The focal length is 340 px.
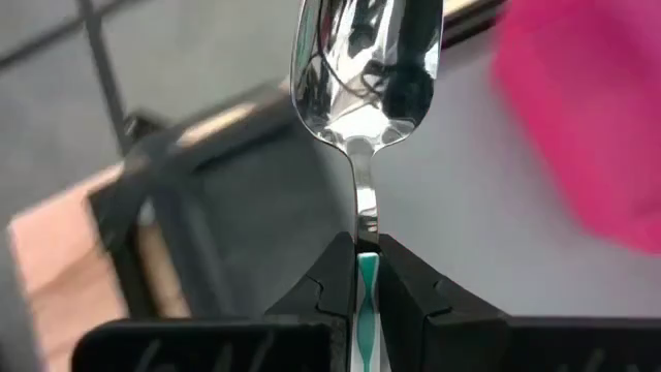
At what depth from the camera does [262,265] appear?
29.3 cm

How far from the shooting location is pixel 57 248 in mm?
331

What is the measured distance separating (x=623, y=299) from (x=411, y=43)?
0.910 feet

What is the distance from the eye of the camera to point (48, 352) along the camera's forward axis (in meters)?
0.32

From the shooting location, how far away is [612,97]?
0.846 feet

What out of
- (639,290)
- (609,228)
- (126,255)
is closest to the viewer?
(609,228)

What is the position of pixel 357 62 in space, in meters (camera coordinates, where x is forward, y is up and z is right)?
(0.090, 0.034, 0.007)

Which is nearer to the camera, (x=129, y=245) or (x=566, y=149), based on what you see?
(x=566, y=149)

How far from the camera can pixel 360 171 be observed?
0.315ft

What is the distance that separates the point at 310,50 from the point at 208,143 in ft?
0.73

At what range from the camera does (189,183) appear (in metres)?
0.30

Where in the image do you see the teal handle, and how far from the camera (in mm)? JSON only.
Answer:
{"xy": [367, 262], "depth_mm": 88}

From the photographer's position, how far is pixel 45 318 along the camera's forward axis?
326 mm

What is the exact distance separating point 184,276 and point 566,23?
378mm

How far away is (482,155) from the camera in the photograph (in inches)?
10.65

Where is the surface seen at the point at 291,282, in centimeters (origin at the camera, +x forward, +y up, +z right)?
(28.7, -8.0, -3.6)

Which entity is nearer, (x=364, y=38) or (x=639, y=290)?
(x=364, y=38)

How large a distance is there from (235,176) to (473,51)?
9.14 inches

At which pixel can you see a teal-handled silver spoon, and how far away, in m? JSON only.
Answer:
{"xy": [367, 62], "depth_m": 0.090}
